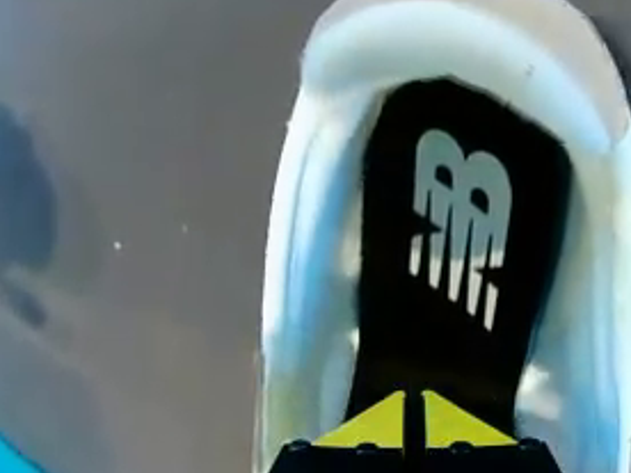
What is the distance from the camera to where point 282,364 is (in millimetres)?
117

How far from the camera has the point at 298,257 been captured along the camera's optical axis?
4.41 inches

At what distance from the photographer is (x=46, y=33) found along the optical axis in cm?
24.3

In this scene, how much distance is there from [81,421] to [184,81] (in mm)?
243

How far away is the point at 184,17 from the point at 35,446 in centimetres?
36.4

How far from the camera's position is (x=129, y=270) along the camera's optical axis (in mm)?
244

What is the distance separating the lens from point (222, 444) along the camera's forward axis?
0.25 m

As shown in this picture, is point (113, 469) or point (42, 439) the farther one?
point (42, 439)

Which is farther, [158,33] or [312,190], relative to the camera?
[158,33]

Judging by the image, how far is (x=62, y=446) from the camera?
12.57 inches

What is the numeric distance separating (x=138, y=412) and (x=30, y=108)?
0.634ft

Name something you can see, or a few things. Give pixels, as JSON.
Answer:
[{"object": "shoe", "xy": [460, 225]}]

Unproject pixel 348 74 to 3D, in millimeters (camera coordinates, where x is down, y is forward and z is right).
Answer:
(-28, 81, 5)

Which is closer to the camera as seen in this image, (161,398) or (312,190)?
(312,190)

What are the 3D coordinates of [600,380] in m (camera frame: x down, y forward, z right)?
(0.033, 0.089, 0.060)

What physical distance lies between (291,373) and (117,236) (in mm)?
161

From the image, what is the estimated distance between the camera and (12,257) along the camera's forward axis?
0.953 feet

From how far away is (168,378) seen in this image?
0.819ft
